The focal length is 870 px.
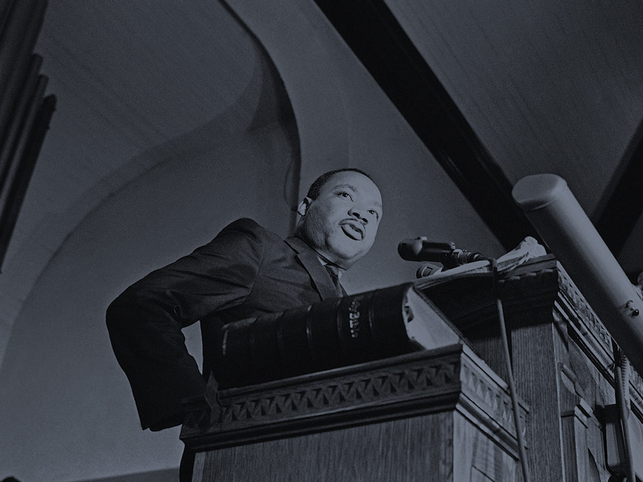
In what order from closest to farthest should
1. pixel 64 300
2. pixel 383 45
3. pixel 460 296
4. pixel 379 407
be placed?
pixel 379 407
pixel 460 296
pixel 383 45
pixel 64 300

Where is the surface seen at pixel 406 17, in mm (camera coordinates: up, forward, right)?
(1343, 5251, 511)

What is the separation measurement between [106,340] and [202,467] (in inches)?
195

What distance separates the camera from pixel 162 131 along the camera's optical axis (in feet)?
21.0

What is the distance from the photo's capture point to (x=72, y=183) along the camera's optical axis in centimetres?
660

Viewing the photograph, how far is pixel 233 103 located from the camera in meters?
6.02

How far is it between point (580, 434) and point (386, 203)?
175 inches

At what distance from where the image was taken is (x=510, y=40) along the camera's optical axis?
5.66 m

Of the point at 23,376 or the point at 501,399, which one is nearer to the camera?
the point at 501,399

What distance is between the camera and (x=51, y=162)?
6.51 metres

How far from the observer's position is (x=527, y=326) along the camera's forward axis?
1133mm

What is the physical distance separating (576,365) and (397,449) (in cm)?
39

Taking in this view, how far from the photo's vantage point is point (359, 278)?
4989 mm

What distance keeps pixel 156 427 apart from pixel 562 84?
5547mm

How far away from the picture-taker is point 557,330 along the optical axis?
1.13 metres

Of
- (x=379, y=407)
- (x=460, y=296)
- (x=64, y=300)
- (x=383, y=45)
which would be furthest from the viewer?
(x=64, y=300)

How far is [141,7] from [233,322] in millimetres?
4878

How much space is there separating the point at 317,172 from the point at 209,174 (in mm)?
1192

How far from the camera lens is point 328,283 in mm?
1502

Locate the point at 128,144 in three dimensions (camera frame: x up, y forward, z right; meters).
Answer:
(0.72, 6.50, -1.43)

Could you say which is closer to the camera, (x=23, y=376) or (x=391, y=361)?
(x=391, y=361)

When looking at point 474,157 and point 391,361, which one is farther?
point 474,157

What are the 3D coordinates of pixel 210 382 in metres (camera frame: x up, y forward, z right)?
(-0.17, 1.07, -0.14)
